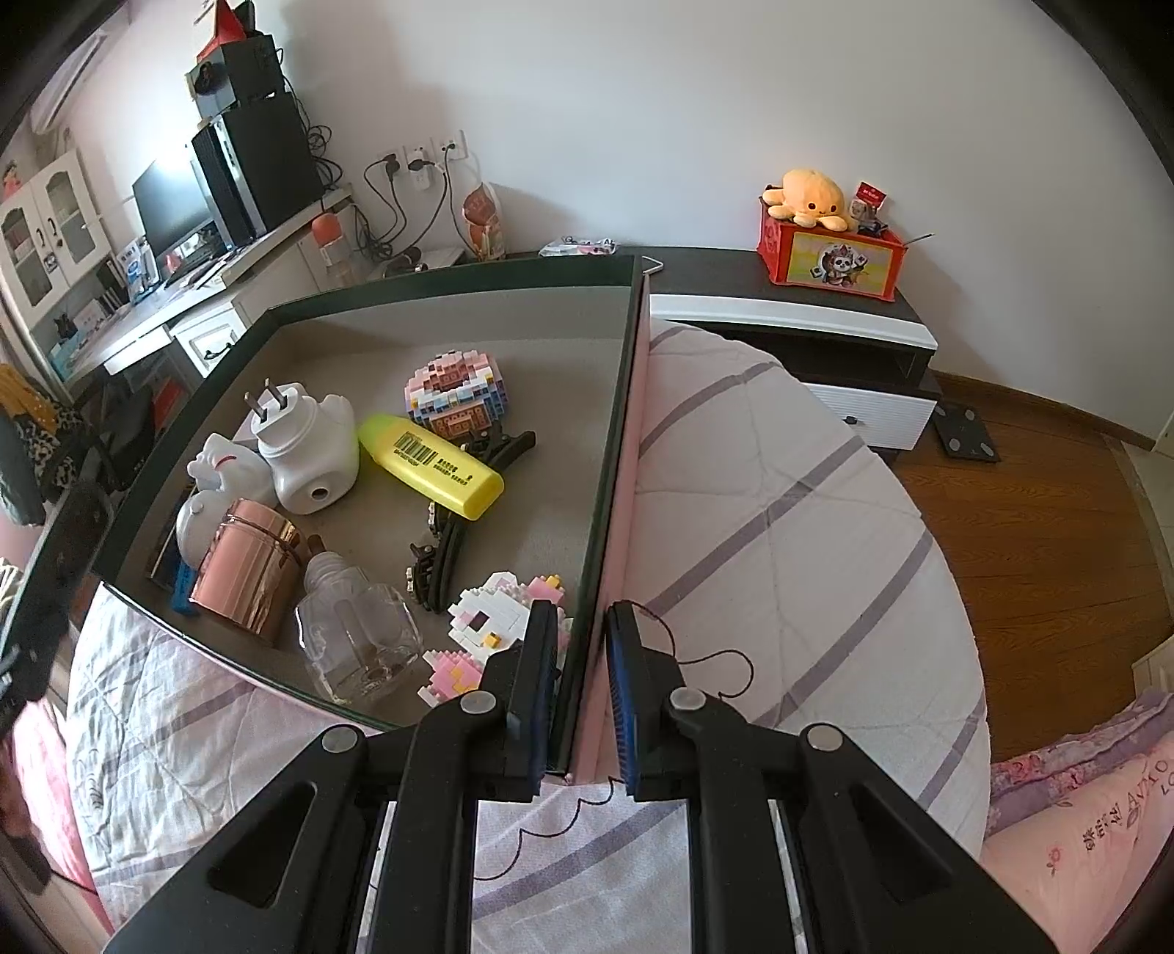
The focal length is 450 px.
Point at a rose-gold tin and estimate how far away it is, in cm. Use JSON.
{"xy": [246, 569], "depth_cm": 14.7}
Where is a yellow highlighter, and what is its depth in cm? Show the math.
Location: (434, 456)
Edge pixels: (413, 488), (443, 438)
Span in the image = sqrt((443 - 413)^2 + (488 - 438)^2) = 58 px
Actual span ≈ 2.4 cm
Depth = focal length * actual span / span in the image = 450 * 2.4 / 58 = 18.6 cm
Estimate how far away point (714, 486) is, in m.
0.185
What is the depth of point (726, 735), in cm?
6.8
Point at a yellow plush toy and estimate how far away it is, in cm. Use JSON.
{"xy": [808, 197], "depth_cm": 69.1}
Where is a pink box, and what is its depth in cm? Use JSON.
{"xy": [617, 456], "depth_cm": 13.8}
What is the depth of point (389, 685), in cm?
13.8
